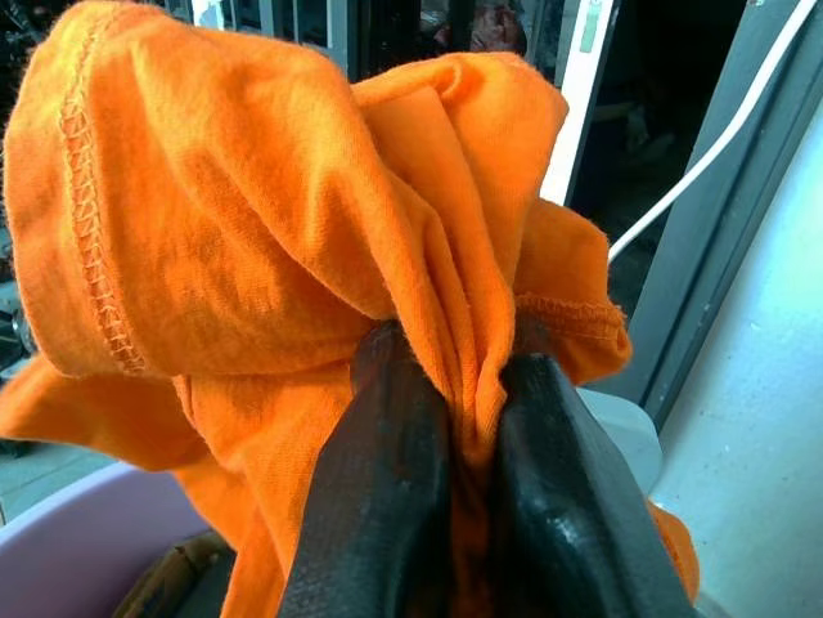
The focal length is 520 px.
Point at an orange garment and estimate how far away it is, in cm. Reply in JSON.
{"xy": [224, 206], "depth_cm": 8.0}
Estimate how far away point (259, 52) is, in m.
0.084
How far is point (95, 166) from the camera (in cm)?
8.3
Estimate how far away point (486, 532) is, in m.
0.068
